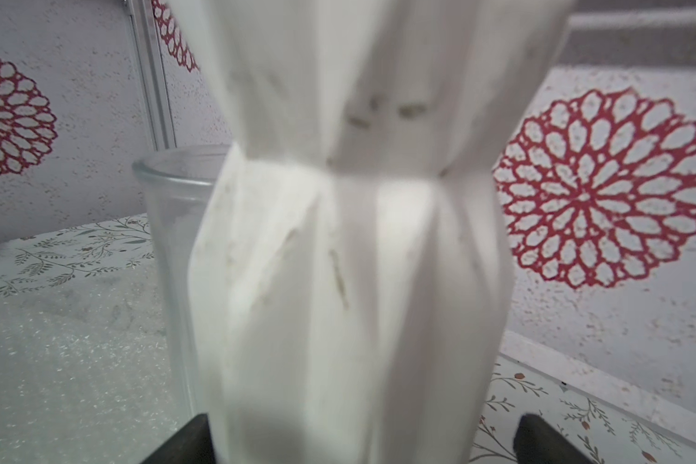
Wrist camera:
1. How far to the left or right of where the gripper is pointing is the white vase located at [386, 279]?
0.1 inches right
2. Please estimate the fingertips' distance from the bubble wrap located at [50, 371].
A: 43.4 inches B: 29.3 inches C: 19.8 inches D: 13.3 inches
D
